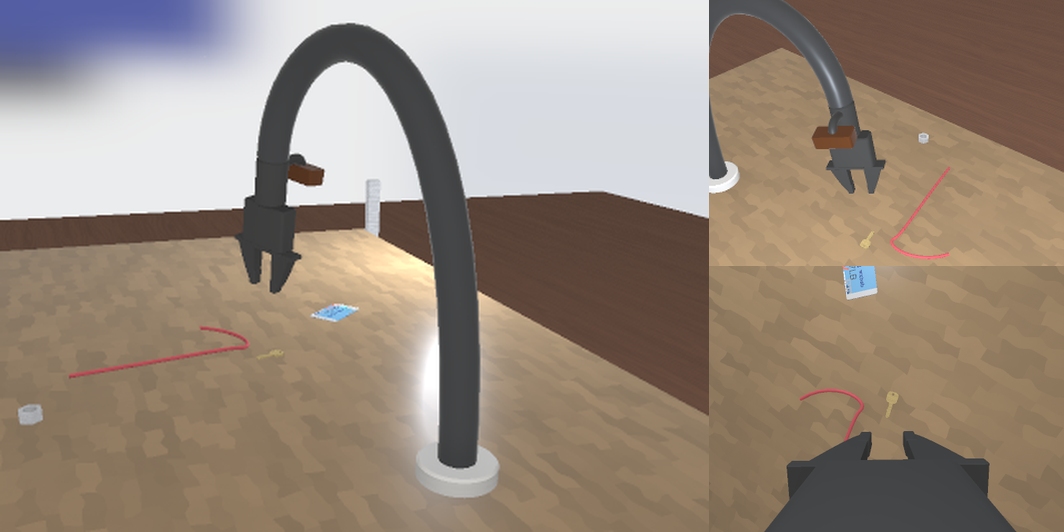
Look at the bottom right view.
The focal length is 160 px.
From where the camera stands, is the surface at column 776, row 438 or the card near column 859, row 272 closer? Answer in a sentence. Looking at the surface at column 776, row 438 and the card near column 859, row 272, what sits nearer the lens is the card near column 859, row 272.
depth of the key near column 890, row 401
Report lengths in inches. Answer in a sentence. In camera coordinates, the key near column 890, row 401 has a depth of 10.4 inches.
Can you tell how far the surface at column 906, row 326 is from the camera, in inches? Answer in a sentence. In this image, the depth of the surface at column 906, row 326 is roughly 10.2 inches.
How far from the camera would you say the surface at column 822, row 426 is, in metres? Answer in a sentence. The surface at column 822, row 426 has a depth from the camera of 0.290 metres.
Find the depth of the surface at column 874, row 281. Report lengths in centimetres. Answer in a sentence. The distance from the camera to the surface at column 874, row 281 is 26.1 centimetres.
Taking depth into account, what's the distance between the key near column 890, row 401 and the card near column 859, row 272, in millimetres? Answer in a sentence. Taking depth into account, the key near column 890, row 401 and the card near column 859, row 272 are 224 millimetres apart.
